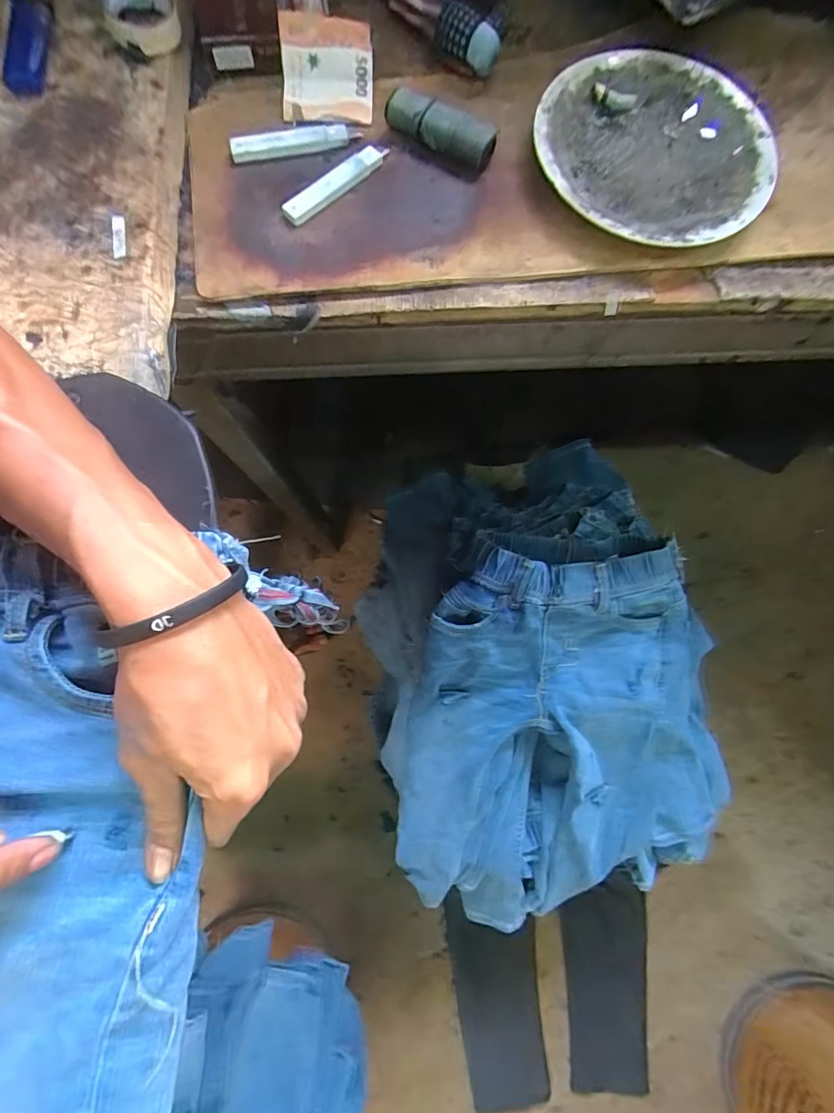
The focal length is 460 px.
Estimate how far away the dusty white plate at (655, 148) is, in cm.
34.0
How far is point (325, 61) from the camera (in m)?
0.33
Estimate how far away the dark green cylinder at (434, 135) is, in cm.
33.3
